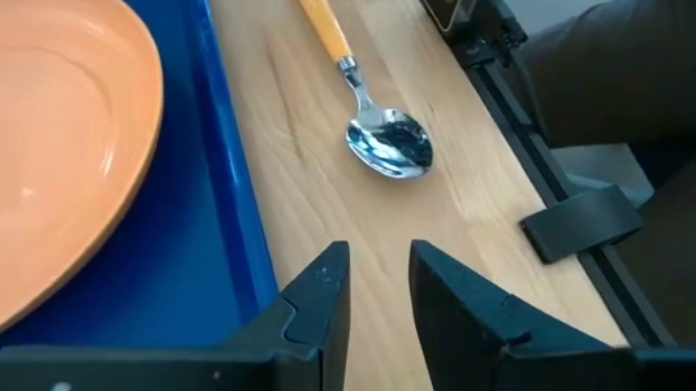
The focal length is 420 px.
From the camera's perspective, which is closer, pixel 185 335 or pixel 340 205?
pixel 185 335

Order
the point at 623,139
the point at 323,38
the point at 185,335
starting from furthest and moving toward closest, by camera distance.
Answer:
the point at 623,139
the point at 323,38
the point at 185,335

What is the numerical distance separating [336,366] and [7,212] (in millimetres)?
240

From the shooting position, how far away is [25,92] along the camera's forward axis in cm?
26.5

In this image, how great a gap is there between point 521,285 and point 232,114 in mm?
185

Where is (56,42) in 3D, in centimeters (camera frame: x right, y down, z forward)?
(-19.8, -10.4, 27.7)

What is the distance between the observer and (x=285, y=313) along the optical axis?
6.7 cm

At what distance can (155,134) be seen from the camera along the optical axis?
0.689 feet

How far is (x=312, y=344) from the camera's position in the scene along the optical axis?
0.058 m

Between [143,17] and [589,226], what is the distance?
332mm

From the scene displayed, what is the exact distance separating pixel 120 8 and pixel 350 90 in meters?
0.153

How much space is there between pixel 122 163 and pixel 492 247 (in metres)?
0.210

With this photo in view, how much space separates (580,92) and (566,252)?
40.1cm

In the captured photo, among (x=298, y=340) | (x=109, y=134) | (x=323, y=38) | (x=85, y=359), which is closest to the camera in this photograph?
(x=85, y=359)

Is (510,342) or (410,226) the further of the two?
(410,226)

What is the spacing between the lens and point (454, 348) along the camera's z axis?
0.075 metres

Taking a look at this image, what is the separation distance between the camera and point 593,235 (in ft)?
0.744

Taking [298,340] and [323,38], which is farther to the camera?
[323,38]

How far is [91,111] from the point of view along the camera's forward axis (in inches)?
10.03

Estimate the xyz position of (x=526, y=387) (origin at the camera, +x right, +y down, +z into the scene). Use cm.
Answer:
(2.2, 2.4, 5.2)

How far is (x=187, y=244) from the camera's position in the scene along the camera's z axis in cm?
22.6

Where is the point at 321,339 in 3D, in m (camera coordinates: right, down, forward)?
(-0.004, 0.021, 0.061)

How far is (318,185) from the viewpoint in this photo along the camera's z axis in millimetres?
251
